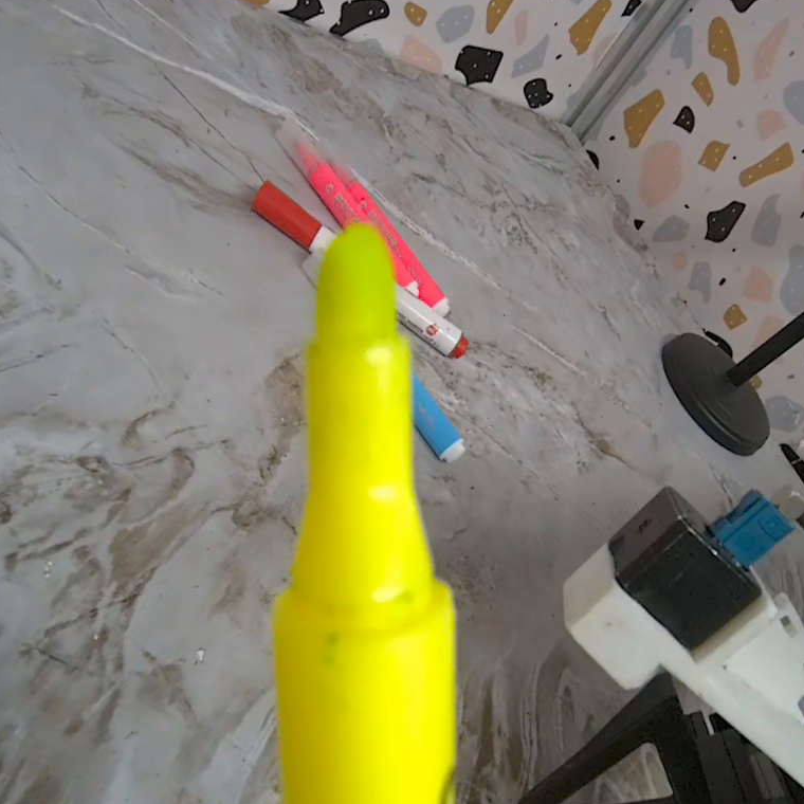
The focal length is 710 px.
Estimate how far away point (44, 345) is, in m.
0.285
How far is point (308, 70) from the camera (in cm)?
52.0
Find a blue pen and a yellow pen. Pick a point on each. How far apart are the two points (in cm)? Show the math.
Blue pen: pixel (434, 421), depth ≈ 37.7 cm
Yellow pen: pixel (363, 610), depth ≈ 5.2 cm
Offset in the image plane ≈ 5.6 cm
Depth offset = 37.7 - 5.2 = 32.5 cm
Distance = sqrt(offset in the image plane^2 + depth offset^2) = sqrt(5.6^2 + 32.5^2) = 33.0 cm
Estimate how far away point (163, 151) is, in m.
0.385
